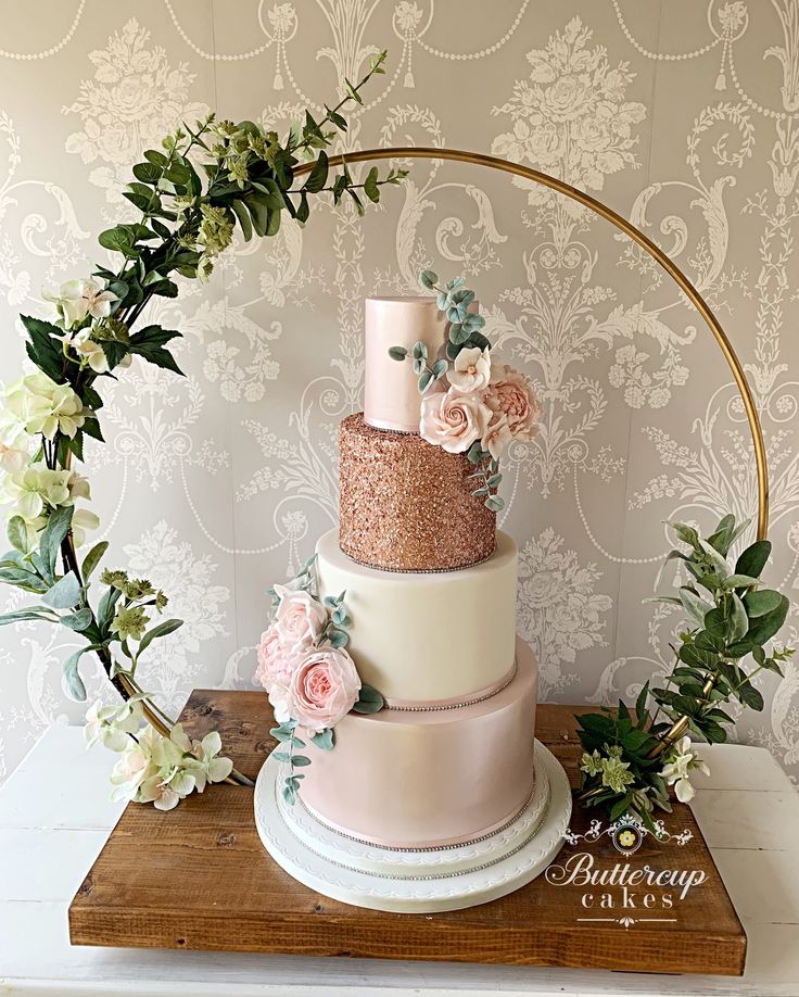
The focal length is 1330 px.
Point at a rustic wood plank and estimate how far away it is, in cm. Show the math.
Position in the image: (276, 912)
Opposite edges: (102, 858), (737, 923)
Apparent span = √((737 - 102)² + (923 - 858)²) = 638 px
Physical span ≈ 63.3 cm
Distance from the camera = focal length × physical span / apparent span = 1330 × 63.3 / 638 = 132.0 cm
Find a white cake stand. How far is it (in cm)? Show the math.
Position in the image: (416, 867)
Opposite edges: (270, 854), (559, 847)
Apparent span = √((559 - 270)² + (854 - 847)²) = 289 px
Physical span ≈ 29.6 cm
Distance from the camera = focal length × physical span / apparent span = 1330 × 29.6 / 289 = 136.2 cm
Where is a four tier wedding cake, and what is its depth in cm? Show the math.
Position in the image: (413, 643)
Opposite edges: (400, 908), (430, 274)
Apparent span = √((430 - 400)² + (908 - 274)²) = 635 px
Physical span ≈ 64.7 cm
Distance from the camera = focal length × physical span / apparent span = 1330 × 64.7 / 635 = 135.5 cm
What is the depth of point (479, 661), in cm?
137.8
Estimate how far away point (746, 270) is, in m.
1.589
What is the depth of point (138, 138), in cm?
156.9
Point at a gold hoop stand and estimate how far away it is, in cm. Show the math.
Position in the image: (622, 228)
Opposite edges: (123, 676), (679, 267)
Apparent span = √((679 - 123)² + (676 - 267)²) = 690 px
Physical span ≈ 72.5 cm
Distance from the camera = focal length × physical span / apparent span = 1330 × 72.5 / 690 = 139.7 cm
